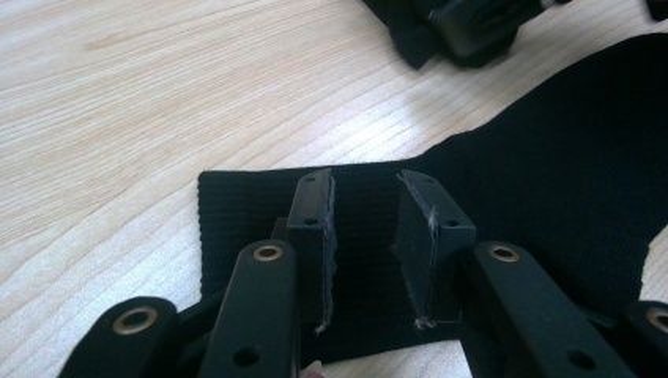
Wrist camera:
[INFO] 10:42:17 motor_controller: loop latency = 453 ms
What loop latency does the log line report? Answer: The log line reports a loop latency of 453 ms.
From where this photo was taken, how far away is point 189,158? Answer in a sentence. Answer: The estimated depth of point 189,158 from the camera is 5.8 inches.
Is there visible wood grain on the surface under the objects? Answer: Yes, the surface has visible wood grain.
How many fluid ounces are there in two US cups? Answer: There are 16 US fluid ounces in two US cups.
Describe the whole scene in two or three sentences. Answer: A black gripper with two jaws is positioned over a dark piece of knitted clothing that looks like a sock. The garment lies flat on a pale, wood-grained surface. Part of another black, blurry object is visible near the top right.
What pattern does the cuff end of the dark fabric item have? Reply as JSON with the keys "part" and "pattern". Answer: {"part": "cuff end", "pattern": "ribbed"}
